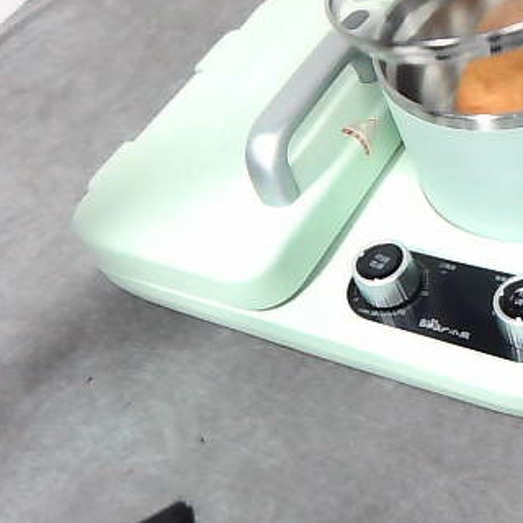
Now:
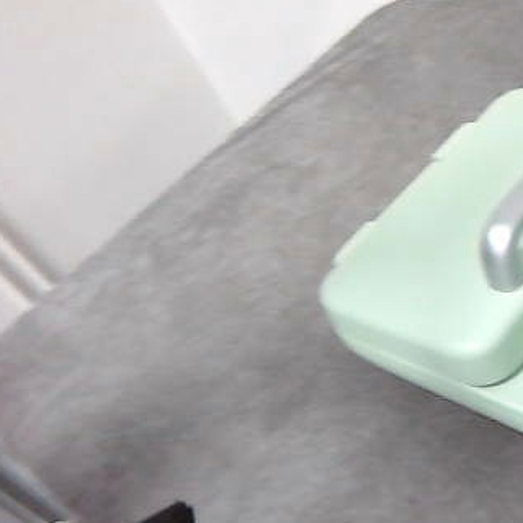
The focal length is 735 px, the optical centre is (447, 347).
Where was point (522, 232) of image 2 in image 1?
[291, 143]
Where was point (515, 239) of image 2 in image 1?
[284, 150]
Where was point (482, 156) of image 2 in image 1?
[247, 65]
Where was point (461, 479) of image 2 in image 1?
[253, 410]
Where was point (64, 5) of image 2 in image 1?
out of view
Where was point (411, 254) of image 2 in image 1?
[173, 173]
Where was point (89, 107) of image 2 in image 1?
out of view
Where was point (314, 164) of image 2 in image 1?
[66, 86]
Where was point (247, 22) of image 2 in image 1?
out of view
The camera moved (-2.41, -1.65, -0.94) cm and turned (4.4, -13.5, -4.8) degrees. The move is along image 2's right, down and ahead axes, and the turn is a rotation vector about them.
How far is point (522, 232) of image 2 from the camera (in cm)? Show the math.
In image 1: (291, 143)
Lens distortion: small
Corrected for the turn = (291, 143) rotated by (-4.4, 13.5, 4.8) degrees = (482, 201)
Shift in x = 482 − 522 = -40 px
Pixels from centre = 482 − 447 = 35 px
Depth = (focal length × move right − pixels from centre × move ahead) / shift = (735 × (-2.41) − 35 × (-0.94)) / (-40) = (-1771.35 − (-32.9)) / (-40) = -1738.45 / (-40) = 43.5 cm
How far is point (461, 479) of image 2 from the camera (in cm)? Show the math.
In image 1: (253, 410)
Lens distortion: small
Corrected for the turn = (253, 410) rotated by (-4.4, 13.5, 4.8) degrees = (423, 455)
Shift in x = 423 − 461 = -38 px
Pixels from centre = 423 − 447 = -24 px
Depth = (focal length × move right − pixels from centre × move ahead) / shift = (735 × (-2.41) − (-24) × (-0.94)) / (-38) = (-1771.35 − 22.56) / (-38) = -1793.91 / (-38) = 47.2 cm
